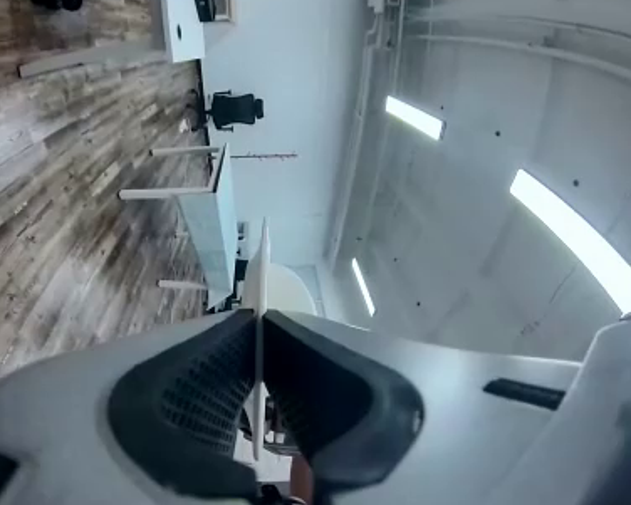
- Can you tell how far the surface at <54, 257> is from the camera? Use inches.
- That's 33.4 inches.
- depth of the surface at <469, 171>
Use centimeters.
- Approximately 315.1 centimeters.
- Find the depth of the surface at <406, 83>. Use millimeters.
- The surface at <406, 83> sits about 3797 millimeters away.
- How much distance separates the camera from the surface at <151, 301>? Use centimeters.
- The depth is 207.6 centimeters.
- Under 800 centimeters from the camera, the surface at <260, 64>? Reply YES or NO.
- YES.
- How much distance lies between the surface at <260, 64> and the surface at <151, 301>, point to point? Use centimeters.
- It comes to 377.6 centimeters.
